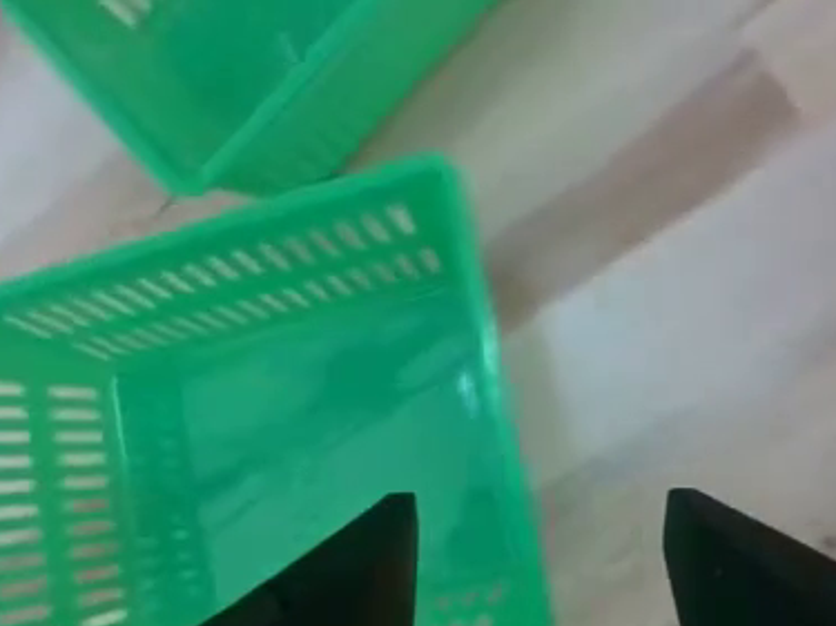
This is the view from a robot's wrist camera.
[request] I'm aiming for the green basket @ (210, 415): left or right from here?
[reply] Easy: left.
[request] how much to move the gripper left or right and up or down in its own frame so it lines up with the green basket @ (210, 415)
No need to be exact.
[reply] You'd move 0.10 meters to the left and 0.03 meters down.
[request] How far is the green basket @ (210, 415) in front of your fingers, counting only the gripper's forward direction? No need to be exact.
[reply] I'd say 0.12 meters.
